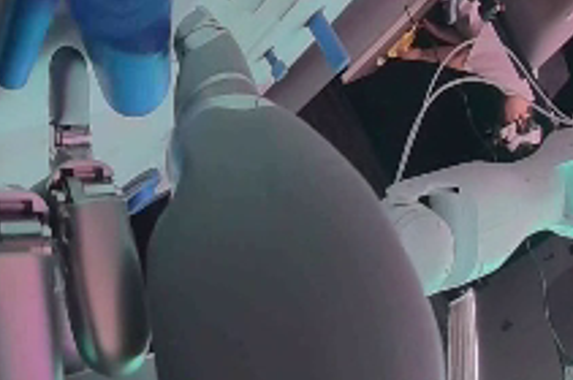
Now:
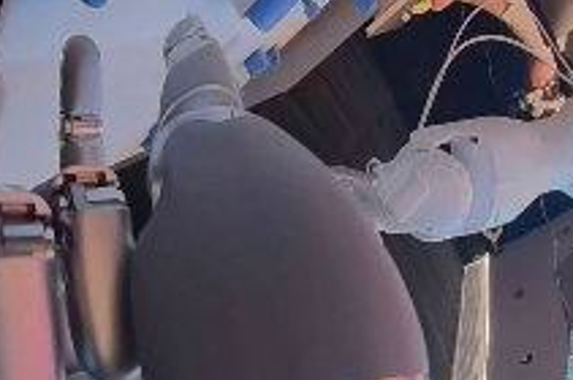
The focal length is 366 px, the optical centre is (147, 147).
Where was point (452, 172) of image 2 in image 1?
[432, 226]
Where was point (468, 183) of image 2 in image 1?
[449, 236]
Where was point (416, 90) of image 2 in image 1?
[393, 135]
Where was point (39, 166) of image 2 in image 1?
out of view
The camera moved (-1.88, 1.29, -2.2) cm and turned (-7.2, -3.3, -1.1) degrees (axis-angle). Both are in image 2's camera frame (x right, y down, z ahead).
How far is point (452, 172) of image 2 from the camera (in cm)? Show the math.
Match in image 1: (432, 226)
Lens distortion: too large to triangulate
Depth by eye ≈ 32.3 cm
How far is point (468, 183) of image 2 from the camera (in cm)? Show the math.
Match in image 1: (449, 236)
Lens distortion: too large to triangulate
Depth by eye ≈ 31.9 cm
